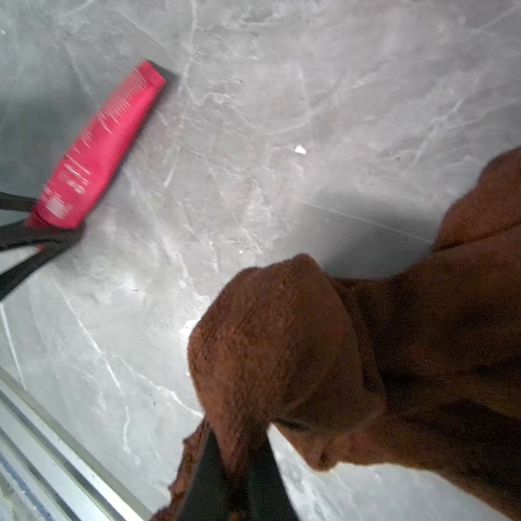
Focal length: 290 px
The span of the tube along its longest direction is 13.0 centimeters.
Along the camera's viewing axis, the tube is 19.7 centimeters out.
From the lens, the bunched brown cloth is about 10.6 centimeters away.
